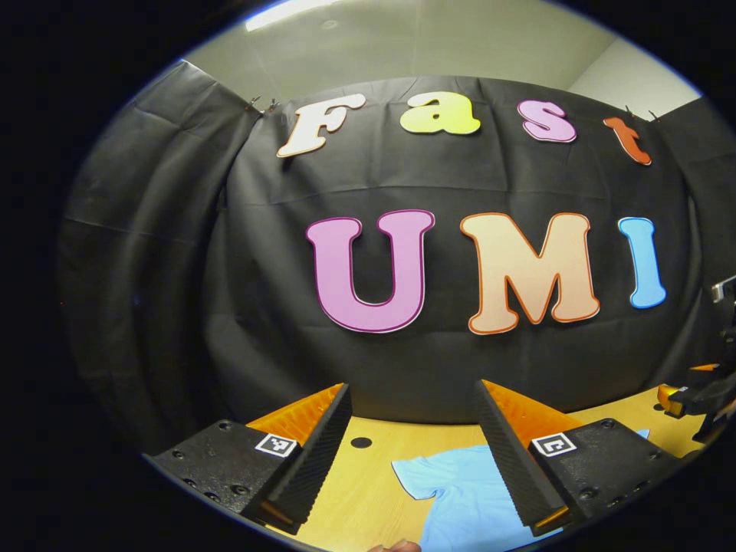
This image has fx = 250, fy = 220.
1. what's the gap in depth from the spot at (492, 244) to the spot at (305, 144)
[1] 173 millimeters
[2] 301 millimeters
1
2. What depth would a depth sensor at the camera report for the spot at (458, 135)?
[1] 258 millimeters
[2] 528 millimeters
2
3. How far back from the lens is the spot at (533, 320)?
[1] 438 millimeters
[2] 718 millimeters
1
